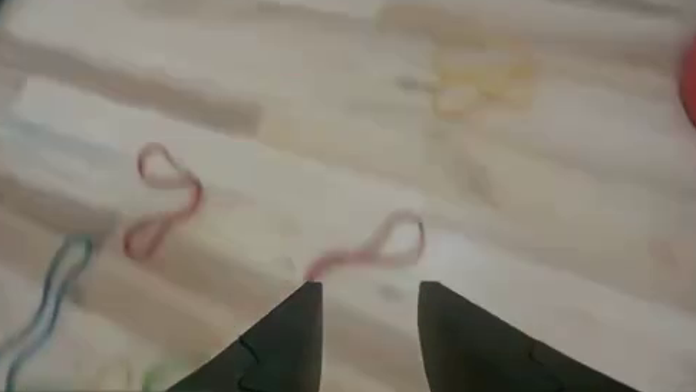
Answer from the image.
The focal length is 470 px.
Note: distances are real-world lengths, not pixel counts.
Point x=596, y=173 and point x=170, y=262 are 31.3cm apart.
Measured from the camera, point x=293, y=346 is 7.1cm away.
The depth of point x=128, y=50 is 44.4cm.
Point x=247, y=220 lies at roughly 35.6cm from the camera.
